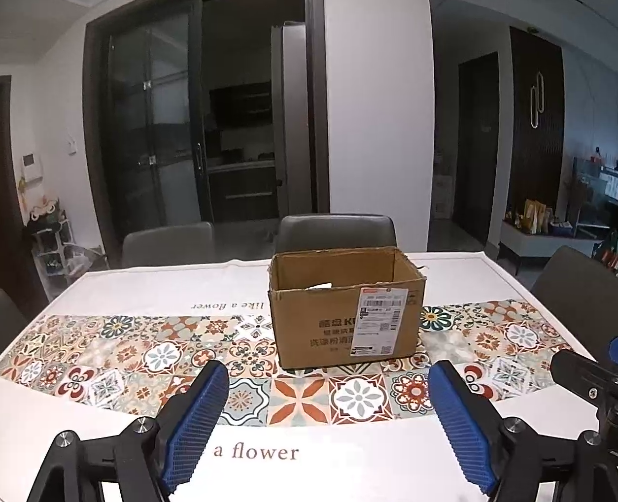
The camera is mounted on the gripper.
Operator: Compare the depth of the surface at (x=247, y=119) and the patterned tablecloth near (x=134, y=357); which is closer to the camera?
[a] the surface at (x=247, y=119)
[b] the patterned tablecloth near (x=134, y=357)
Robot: b
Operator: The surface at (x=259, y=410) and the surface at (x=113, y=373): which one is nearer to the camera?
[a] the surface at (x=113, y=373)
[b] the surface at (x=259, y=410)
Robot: b
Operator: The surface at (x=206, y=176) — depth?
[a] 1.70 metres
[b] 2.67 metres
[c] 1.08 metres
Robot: a
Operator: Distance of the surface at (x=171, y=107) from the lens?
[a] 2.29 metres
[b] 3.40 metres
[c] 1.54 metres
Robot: c
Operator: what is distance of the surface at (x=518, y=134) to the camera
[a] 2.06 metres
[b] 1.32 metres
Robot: a
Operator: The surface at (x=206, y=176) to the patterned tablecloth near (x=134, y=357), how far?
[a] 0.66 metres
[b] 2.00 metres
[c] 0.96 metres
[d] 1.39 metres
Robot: d
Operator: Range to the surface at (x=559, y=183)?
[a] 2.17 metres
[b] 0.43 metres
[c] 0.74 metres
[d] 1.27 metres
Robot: a
